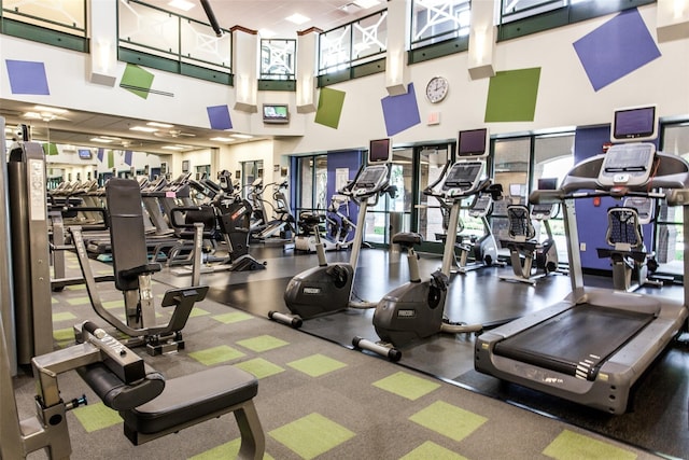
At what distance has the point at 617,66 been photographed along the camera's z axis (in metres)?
6.49

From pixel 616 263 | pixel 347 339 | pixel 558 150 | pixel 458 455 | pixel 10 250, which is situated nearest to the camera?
pixel 458 455

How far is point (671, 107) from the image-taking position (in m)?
6.01

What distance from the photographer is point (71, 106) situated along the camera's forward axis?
27.6 feet

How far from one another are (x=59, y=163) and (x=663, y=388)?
22942 millimetres

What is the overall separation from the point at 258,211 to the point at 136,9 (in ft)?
22.6

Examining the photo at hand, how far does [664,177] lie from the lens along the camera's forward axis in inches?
122

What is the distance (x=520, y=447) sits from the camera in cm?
209

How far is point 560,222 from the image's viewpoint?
8039 millimetres

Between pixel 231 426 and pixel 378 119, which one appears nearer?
pixel 231 426

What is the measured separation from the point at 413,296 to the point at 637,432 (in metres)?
1.64

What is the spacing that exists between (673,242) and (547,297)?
3078mm

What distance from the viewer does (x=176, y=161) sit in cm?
1605

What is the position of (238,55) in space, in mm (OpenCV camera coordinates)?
(-2689, -4423, 10984)

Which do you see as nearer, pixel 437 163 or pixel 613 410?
pixel 613 410

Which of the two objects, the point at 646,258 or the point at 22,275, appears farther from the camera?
the point at 646,258

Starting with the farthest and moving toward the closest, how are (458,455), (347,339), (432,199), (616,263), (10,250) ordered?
(432,199), (616,263), (347,339), (10,250), (458,455)

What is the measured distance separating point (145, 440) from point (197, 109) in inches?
403

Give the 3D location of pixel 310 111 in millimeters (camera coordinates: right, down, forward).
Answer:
(-891, -3110, 11375)

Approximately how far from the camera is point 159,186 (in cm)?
871

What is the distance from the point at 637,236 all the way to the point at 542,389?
161 inches

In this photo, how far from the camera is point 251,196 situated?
10.4m

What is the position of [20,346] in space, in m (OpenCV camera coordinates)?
(-2.15, 0.77, 2.88)
